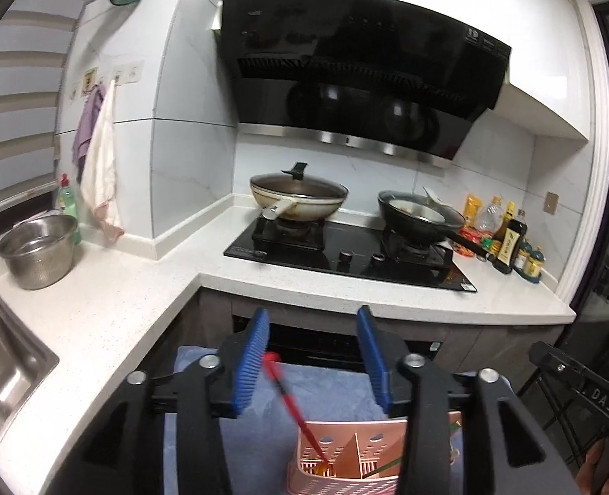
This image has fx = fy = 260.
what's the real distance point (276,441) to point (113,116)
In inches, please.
30.9 inches
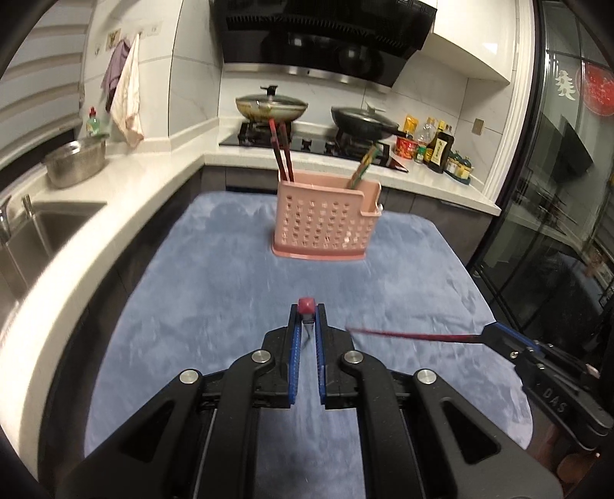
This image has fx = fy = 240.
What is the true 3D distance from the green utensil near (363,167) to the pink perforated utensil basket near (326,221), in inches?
4.7 inches
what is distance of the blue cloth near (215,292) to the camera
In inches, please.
13.7 inches
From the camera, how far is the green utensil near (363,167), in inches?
15.5 inches
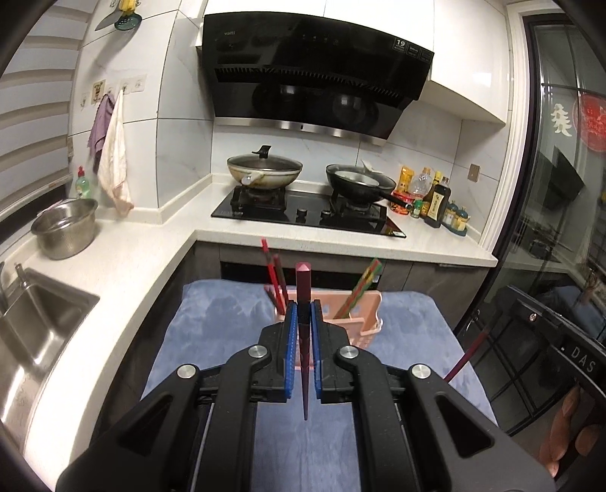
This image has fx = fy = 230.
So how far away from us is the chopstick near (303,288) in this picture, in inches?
4.3 inches
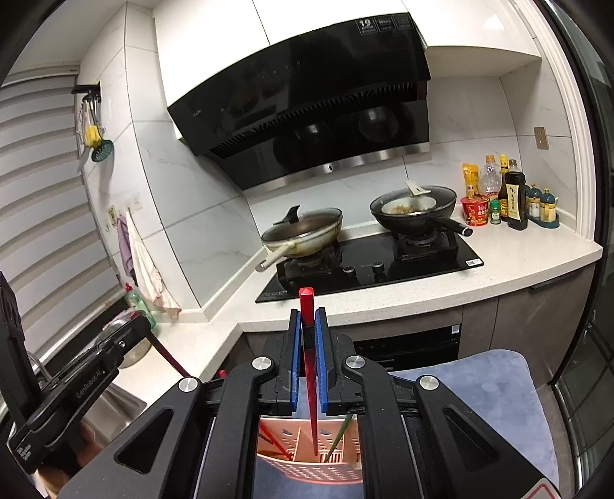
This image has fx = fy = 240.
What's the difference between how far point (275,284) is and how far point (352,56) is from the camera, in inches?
15.3 inches
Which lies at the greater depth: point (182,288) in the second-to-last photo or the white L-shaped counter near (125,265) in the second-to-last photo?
point (182,288) in the second-to-last photo
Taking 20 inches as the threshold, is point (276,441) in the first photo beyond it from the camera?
nope
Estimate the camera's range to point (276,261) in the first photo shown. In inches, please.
27.1 inches
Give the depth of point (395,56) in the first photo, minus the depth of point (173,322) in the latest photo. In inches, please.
-11.1 inches
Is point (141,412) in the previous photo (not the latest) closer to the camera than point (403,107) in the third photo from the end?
yep
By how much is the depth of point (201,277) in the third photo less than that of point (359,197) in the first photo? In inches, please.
10.4 inches
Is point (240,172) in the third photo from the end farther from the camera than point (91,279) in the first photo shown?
yep
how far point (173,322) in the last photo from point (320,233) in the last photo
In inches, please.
27.0 inches
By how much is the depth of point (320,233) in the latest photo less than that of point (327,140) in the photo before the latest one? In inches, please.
14.2 inches
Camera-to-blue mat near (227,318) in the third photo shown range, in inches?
18.9 inches
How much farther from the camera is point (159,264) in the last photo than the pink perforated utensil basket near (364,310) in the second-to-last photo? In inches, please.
12.3 inches
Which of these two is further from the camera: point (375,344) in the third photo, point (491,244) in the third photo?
point (491,244) in the third photo
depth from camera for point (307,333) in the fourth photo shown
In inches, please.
4.6 inches
